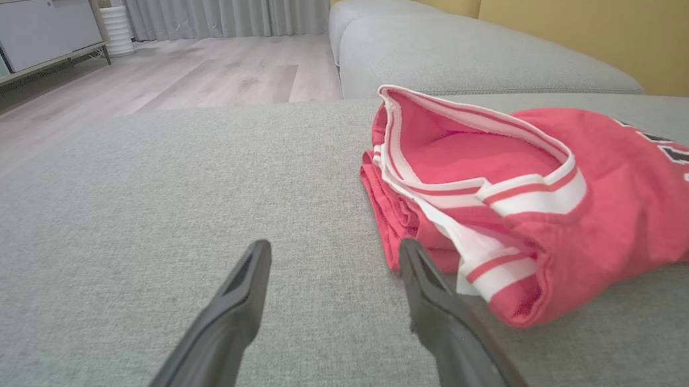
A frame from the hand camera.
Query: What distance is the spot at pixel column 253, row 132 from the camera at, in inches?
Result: 12.7 inches
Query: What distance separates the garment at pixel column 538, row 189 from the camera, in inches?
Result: 5.2 inches
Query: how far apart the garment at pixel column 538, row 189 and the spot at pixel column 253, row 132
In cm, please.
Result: 26.1 centimetres
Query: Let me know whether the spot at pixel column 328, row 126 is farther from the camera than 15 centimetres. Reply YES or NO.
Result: YES
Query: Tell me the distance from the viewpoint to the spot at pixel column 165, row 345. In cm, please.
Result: 14.1 centimetres
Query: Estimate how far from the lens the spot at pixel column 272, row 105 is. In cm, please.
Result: 40.7 centimetres
